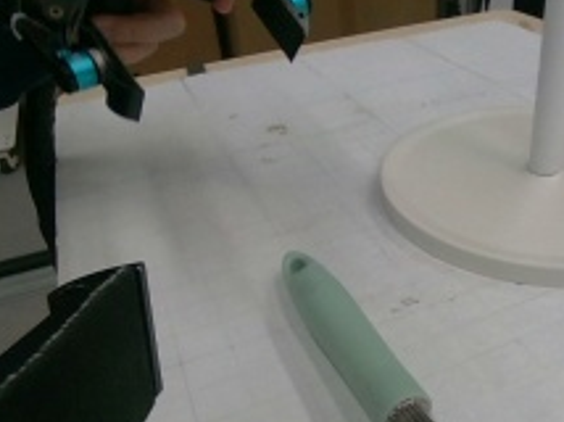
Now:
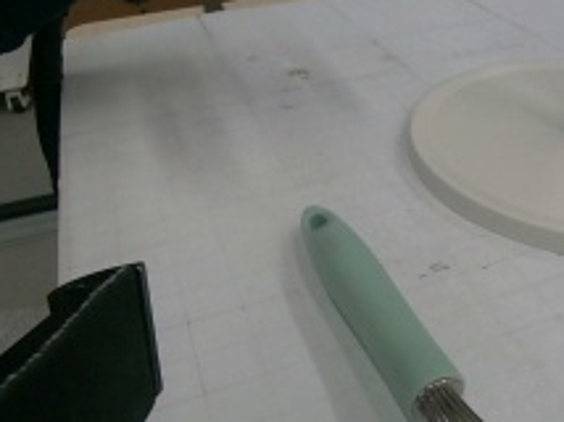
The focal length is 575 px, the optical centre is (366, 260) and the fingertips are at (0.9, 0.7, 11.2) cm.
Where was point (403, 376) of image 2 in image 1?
[376, 399]
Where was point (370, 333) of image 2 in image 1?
[346, 363]
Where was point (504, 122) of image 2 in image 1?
[466, 166]
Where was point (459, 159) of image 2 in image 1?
[426, 202]
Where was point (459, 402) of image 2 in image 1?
[426, 419]
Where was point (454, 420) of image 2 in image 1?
out of view
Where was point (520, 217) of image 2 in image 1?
[481, 252]
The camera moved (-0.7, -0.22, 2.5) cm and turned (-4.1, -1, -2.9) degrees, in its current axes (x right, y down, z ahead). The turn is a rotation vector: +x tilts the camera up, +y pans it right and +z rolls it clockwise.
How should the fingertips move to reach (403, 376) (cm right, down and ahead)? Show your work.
In image 1: (376, 399)
Lens distortion: small
Without the rotation = (376, 399) rotated by (4.1, 1, 2.9) degrees = (380, 357)
Parallax in x = 380 − 403 = -23 px
Pixels from centre = 380 − 366 = 14 px
Depth = (focal length × move right − pixels from centre × move ahead) ÷ parallax = (575 × (-0.7) − 14 × 2.5) ÷ (-23) = (-402.5 − 35) ÷ (-23) = -437.5 ÷ (-23) = 19.0 cm
Right of the camera = (x − centre x) × depth ÷ focal length = (403 − 366) × 19.0 ÷ 575 = 1.2 cm
Down from the camera = (y − centre y) × depth ÷ focal length = (376 − 260) × 19.0 ÷ 575 = 3.8 cm
From the fingertips = (right, down, depth) − fingertips = (1.2, 3.8, 19.0) − (0.9, 0.7, 11.2) = (0.3, 3.1, 7.8) cm
Is that point where the fingertips would close? no
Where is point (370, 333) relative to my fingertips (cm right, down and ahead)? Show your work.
In image 1: (346, 363)
Lens distortion: small
Without the rotation = (346, 363) rotated by (4.1, 1, 2.9) degrees = (352, 320)
Parallax in x = 352 − 370 = -18 px
Pixels from centre = 352 − 366 = -14 px
Depth = (focal length × move right − pixels from centre × move ahead) ÷ parallax = (575 × (-0.7) − (-14) × 2.5) ÷ (-18) = (-402.5 − (-35)) ÷ (-18) = -367.5 ÷ (-18) = 20.4 cm
Right of the camera = (x − centre x) × depth ÷ focal length = (370 − 366) × 20.4 ÷ 575 = 0.1 cm
Down from the camera = (y − centre y) × depth ÷ focal length = (333 − 260) × 20.4 ÷ 575 = 2.6 cm
From the fingertips = (right, down, depth) − fingertips = (0.1, 2.6, 20.4) − (0.9, 0.7, 11.2) = (-0.8, 1.9, 9.2) cm
Is that point where the fingertips would close? no
